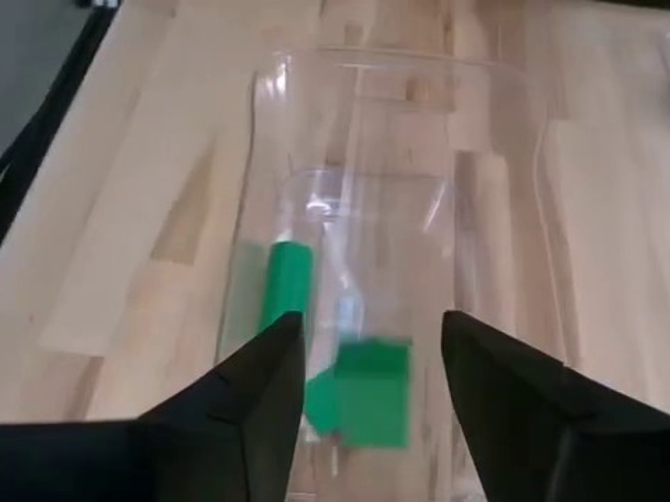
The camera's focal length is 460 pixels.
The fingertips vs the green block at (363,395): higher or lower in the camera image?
Higher

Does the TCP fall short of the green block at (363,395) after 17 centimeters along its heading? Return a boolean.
False

